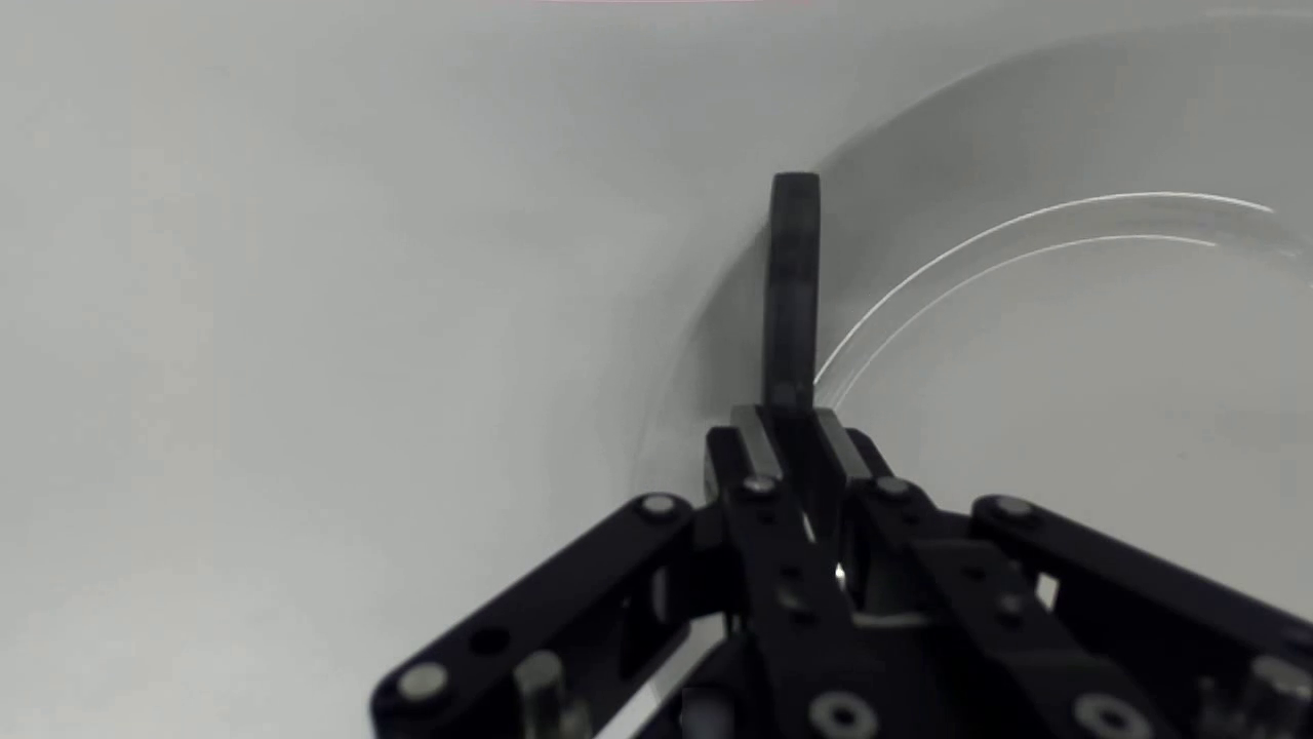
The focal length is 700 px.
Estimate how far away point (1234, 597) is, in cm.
9.6
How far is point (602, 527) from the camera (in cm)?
11.5
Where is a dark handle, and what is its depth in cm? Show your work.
Location: (793, 278)
Edges: (786, 417), (795, 173)
Span in pixels = √((795 - 786)² + (417 - 173)²) = 244 px
Physical span ≈ 5.6 cm
Depth = focal length × physical span / span in pixels = 700 × 5.6 / 244 = 16.1 cm
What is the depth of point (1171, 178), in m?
0.176
